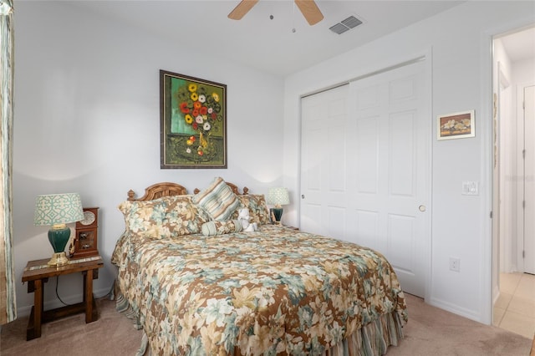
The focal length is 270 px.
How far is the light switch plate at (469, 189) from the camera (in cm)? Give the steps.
Edge pixels: (461, 188), (478, 188)
Actual span ≈ 15.0 cm
Span in the image = 478 - 461 = 17 px
Depth = focal length * actual span / span in the image = 270 * 15.0 / 17 = 238.2 cm
